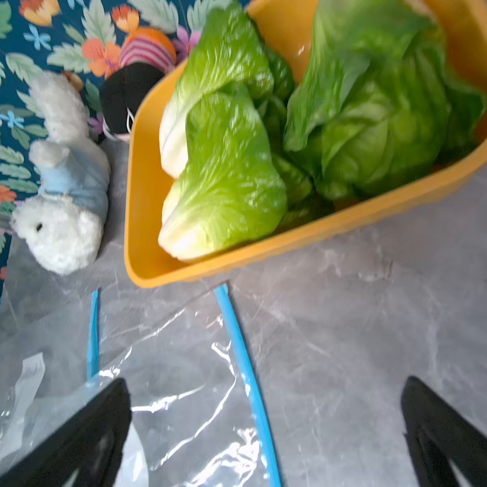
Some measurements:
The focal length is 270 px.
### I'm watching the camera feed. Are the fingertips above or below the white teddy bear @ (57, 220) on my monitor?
below

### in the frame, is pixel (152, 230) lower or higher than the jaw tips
higher

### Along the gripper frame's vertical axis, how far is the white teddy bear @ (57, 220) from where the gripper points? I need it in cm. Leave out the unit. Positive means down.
7.2

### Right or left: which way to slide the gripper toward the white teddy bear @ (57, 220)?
left

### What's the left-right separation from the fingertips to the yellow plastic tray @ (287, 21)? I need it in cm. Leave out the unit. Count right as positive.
2.6

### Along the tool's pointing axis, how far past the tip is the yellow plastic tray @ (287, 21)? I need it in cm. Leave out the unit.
26.7

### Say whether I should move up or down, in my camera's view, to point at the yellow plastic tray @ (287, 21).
up

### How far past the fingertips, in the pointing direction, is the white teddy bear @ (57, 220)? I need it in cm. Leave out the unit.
30.9

